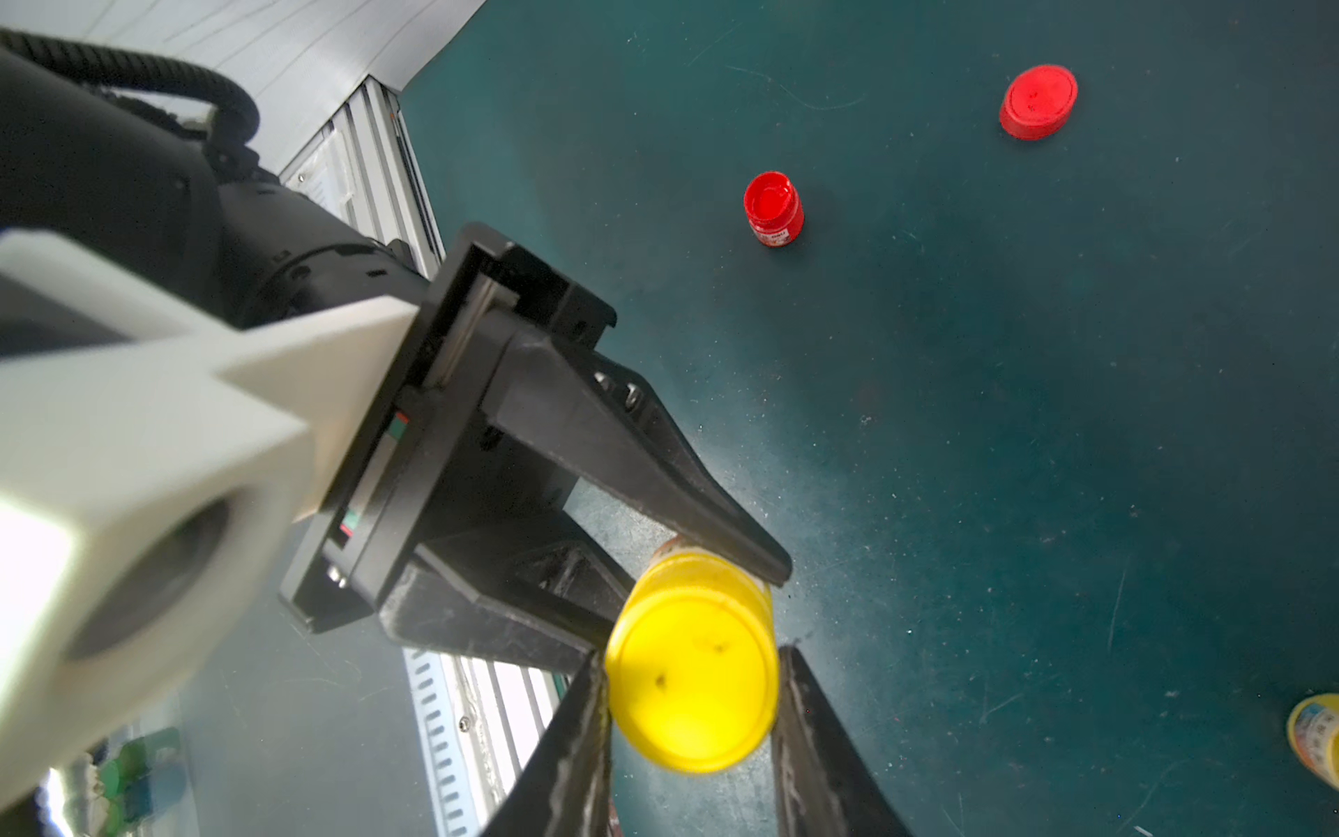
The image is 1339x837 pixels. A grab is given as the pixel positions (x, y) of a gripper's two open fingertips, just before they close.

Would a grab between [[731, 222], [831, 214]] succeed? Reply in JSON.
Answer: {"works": true}

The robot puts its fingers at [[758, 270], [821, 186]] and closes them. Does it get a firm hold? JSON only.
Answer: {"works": true}

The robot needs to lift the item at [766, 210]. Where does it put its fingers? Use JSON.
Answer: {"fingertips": [[741, 240], [816, 199]]}

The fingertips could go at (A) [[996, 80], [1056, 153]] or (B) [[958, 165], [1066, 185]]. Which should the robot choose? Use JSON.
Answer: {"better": "A", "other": "misses"}

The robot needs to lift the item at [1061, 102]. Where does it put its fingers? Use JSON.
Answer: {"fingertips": [[982, 103], [1094, 116]]}

